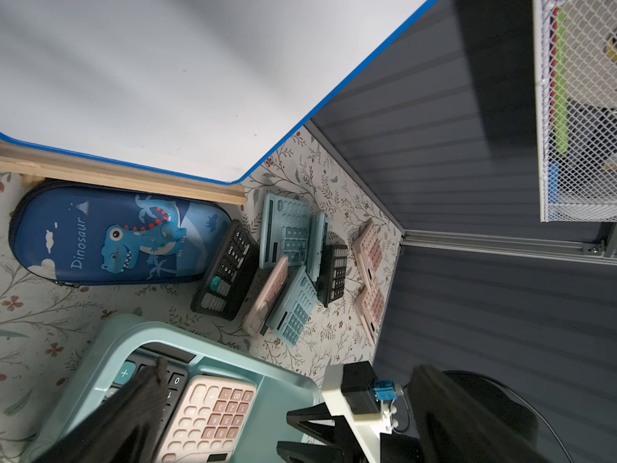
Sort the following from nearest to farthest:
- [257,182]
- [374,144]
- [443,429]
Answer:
[443,429], [257,182], [374,144]

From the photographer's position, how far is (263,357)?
479mm

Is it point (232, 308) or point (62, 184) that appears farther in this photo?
point (232, 308)

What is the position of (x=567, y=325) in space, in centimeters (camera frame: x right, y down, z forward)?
(58.6, 20.1, 65.4)

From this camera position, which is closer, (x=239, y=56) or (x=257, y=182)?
(x=239, y=56)

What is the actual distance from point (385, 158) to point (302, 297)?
0.347m

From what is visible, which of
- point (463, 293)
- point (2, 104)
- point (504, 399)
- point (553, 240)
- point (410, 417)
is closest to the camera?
point (2, 104)

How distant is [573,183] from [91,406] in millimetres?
516

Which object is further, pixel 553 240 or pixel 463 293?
pixel 463 293

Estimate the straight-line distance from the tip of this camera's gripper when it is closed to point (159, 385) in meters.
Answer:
0.064

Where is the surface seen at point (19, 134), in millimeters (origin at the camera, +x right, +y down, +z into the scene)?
(-217, -68, 174)

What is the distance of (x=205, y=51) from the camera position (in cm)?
16.2

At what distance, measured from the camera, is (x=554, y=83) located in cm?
23.5

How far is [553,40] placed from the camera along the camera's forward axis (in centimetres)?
20.7

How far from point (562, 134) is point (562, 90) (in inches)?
2.19

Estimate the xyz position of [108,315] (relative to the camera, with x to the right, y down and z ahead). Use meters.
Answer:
(-0.244, 0.095, 0.294)

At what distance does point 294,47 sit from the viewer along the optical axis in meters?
0.176

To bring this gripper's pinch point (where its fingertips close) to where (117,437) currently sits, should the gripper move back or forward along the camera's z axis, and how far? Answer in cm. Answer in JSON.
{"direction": "back", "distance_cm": 2.7}

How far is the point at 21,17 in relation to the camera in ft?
0.395

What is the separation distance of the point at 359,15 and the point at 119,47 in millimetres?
150

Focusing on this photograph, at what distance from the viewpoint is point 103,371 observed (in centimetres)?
17.9

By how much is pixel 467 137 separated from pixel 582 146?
213 millimetres

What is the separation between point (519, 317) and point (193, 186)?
819 mm

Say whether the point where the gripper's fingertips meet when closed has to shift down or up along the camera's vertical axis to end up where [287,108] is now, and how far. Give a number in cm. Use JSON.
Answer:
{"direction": "up", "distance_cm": 14.9}

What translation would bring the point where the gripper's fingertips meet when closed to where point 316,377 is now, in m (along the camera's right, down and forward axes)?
(0.025, 0.263, 0.506)

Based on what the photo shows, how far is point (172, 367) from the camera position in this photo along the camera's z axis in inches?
12.24

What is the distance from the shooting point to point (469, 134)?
477 millimetres
